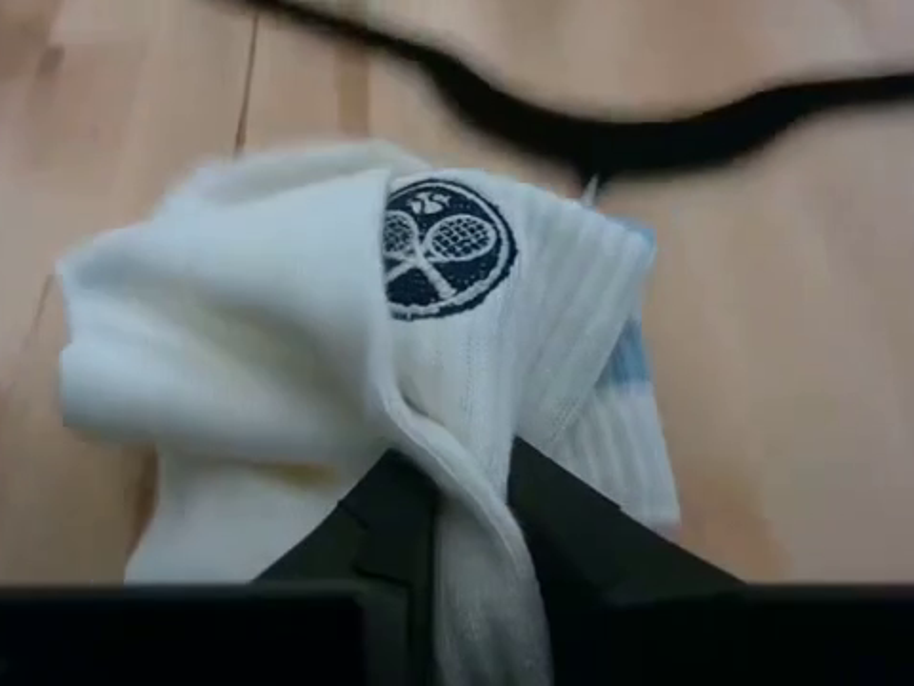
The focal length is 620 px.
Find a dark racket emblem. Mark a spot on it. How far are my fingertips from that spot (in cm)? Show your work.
Where the fingertips would meet: pixel (460, 457), depth ~ 11.0 cm
Dark racket emblem: pixel (446, 235), depth ~ 10.7 cm
Forward = object depth - fingertip depth = 10.7 - 11.0 = -0.3 cm
Right of the fingertips ~ -0.3 cm
Down from the fingertips ~ -3.9 cm
Distance = sqrt(forward**2 + right**2 + down**2) = sqrt((-0.3)**2 + (-0.3)**2 + (-3.9)**2) = 3.9 cm
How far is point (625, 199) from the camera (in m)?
0.19
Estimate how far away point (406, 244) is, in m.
0.11
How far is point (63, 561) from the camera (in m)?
0.14
